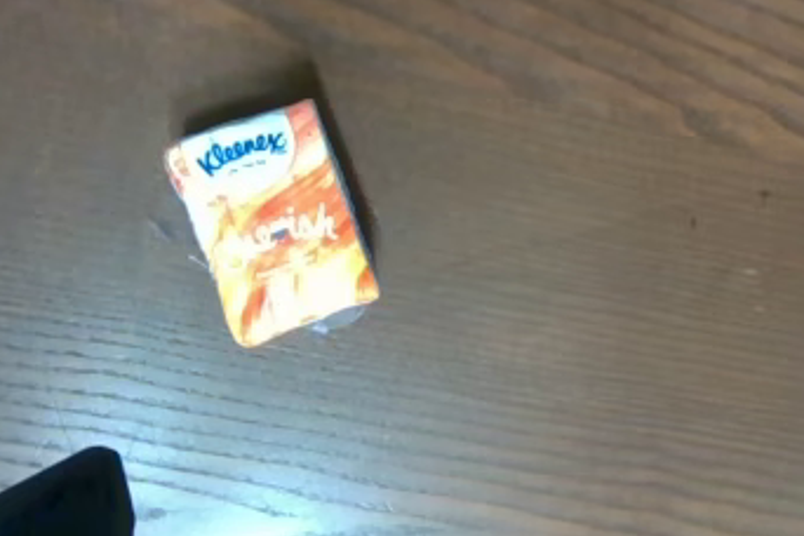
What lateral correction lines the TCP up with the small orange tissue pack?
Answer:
left 8 centimeters
